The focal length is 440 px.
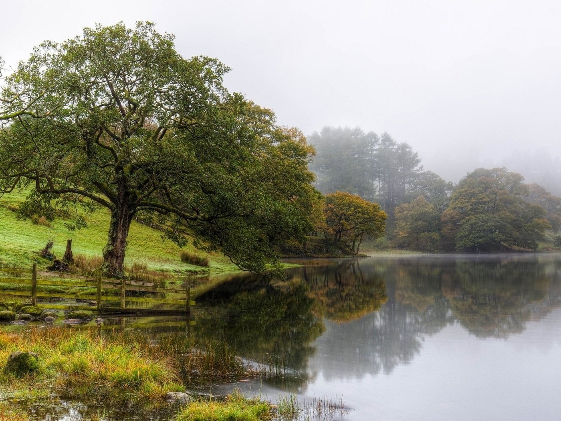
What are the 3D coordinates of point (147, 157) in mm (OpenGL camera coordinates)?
(-6206, 2454, -20297)

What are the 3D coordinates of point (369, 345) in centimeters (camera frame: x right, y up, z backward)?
(314, -476, -1533)

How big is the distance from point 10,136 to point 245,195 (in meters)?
11.1

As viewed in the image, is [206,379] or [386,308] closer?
[206,379]

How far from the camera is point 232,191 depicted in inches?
867

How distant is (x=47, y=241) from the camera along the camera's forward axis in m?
31.1

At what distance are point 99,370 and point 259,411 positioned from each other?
12.2 feet

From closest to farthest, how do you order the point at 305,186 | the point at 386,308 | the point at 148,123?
1. the point at 386,308
2. the point at 148,123
3. the point at 305,186

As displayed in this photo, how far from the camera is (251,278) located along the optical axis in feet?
130

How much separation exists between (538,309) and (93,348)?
21.8 m

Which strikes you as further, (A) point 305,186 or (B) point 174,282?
(A) point 305,186

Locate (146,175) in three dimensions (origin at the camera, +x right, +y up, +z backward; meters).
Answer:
(-6.76, 1.77, -21.97)

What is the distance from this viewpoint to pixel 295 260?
68.8 meters

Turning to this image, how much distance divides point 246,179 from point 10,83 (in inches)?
498

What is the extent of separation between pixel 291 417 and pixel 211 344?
604cm

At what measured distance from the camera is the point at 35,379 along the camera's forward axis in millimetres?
8812

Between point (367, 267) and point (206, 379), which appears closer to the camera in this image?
point (206, 379)

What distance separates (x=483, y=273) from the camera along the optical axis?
4353 centimetres

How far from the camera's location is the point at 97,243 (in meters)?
37.8

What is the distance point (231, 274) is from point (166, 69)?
912 inches

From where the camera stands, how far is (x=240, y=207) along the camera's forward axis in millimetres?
22266

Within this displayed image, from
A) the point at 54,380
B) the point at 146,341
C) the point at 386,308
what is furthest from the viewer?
the point at 386,308

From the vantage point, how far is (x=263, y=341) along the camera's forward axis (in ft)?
49.9
